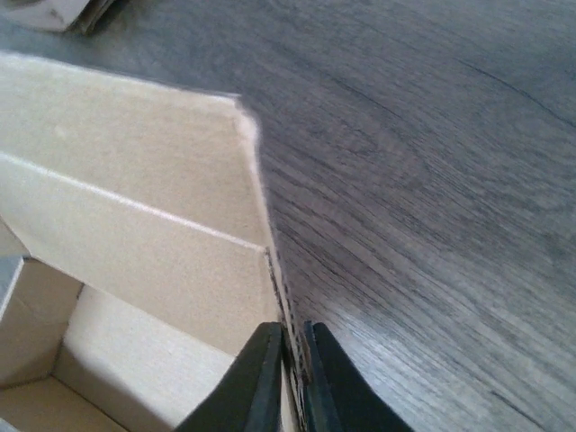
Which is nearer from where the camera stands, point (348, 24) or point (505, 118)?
point (505, 118)

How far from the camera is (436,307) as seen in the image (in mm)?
187

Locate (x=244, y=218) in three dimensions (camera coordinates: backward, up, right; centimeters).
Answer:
(-8.9, -0.1, -1.1)

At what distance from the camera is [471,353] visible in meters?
0.178

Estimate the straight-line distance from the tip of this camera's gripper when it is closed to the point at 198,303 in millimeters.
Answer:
57

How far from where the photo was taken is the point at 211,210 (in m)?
0.093

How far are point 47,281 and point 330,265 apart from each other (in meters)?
0.189

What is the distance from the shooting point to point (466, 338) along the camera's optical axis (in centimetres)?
18.0

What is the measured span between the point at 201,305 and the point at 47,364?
196mm

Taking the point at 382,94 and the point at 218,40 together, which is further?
the point at 218,40

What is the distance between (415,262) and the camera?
7.61 inches

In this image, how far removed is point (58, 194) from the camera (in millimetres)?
132

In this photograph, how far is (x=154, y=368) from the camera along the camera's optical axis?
23.3 centimetres

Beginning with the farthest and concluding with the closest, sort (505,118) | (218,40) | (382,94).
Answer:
(218,40)
(382,94)
(505,118)

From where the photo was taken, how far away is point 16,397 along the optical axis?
0.229 meters

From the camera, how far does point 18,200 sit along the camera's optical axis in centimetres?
15.9

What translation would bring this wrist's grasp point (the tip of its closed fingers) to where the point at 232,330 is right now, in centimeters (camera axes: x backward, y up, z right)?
(-4.6, -1.2, -2.3)

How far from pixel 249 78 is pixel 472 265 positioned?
18.4 centimetres

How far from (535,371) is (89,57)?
0.385 metres

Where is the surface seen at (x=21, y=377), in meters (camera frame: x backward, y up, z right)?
(-0.238, -0.111, -0.182)

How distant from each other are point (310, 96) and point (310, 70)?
0.018 metres

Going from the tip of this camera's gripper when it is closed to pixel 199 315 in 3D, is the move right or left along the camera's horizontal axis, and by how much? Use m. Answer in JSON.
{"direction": "left", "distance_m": 0.038}

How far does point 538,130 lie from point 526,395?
13.3 cm

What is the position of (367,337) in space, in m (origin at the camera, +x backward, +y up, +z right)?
(-0.196, -0.068, 0.046)

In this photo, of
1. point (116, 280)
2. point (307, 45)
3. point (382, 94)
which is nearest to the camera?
point (116, 280)

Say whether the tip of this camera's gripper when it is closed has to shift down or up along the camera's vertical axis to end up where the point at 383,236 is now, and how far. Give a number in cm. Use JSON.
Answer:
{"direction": "up", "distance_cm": 2.3}

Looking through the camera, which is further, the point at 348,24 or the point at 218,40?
the point at 218,40
